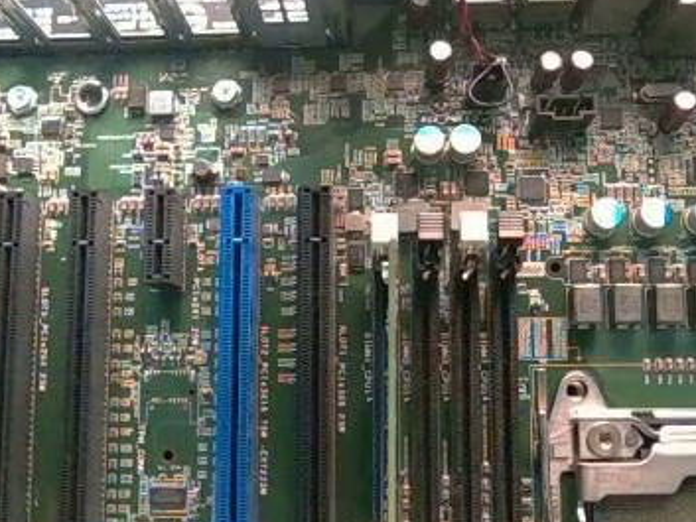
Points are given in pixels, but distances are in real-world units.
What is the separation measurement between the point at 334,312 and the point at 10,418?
8.9 centimetres

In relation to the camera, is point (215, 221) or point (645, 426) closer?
point (645, 426)

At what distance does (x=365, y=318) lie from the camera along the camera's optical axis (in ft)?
0.68

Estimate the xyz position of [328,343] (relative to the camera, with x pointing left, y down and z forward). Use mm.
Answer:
(5, 22, 201)

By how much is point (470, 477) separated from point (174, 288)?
0.09 meters

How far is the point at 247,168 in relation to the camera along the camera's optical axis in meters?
0.22

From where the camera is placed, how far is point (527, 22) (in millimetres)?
216

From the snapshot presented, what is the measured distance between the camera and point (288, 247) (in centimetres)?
21.2

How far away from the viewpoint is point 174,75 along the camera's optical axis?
0.22 metres

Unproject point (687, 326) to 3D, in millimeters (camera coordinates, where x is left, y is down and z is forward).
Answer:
(-89, 17, 201)

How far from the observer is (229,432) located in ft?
0.64

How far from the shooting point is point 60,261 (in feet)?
0.70

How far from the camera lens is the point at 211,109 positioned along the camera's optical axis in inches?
8.71

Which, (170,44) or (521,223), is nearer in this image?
(521,223)

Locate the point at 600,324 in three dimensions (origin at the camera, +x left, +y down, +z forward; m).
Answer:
(-0.066, 0.017, 0.202)

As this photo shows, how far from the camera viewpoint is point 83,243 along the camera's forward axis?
209mm

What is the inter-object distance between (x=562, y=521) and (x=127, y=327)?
125mm

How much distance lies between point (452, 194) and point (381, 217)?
0.03m

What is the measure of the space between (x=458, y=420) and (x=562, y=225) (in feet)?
0.19

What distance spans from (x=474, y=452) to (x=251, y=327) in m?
0.07
